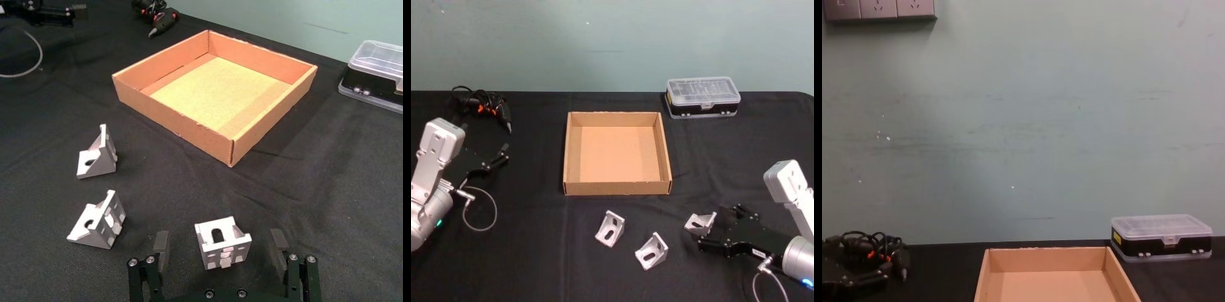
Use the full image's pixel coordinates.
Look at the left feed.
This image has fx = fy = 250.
From the camera, the box at (x=216, y=86) is more distant than point (x=281, y=266) by 0.244 metres.
From the viewpoint of this photo, point (x=10, y=53) is 0.457 metres away.
The distance from the camera to point (x=292, y=35) minus the distance to point (x=299, y=72) comes out to 0.370 metres.
